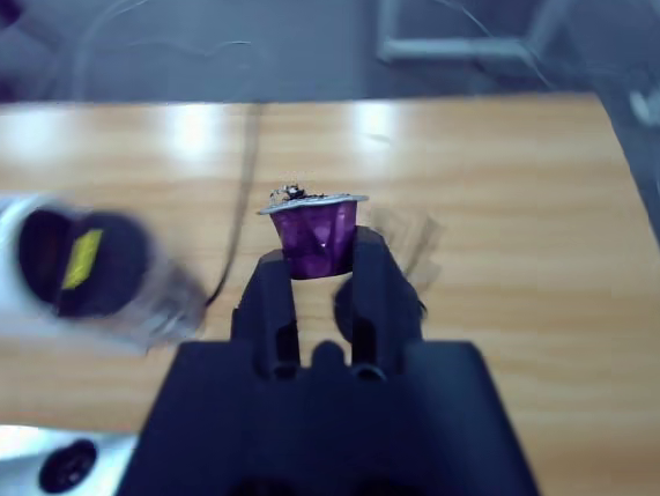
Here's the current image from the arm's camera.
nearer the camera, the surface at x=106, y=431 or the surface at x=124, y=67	the surface at x=106, y=431
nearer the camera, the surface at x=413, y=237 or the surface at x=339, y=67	the surface at x=413, y=237
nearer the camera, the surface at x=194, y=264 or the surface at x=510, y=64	the surface at x=194, y=264
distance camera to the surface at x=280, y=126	564 mm
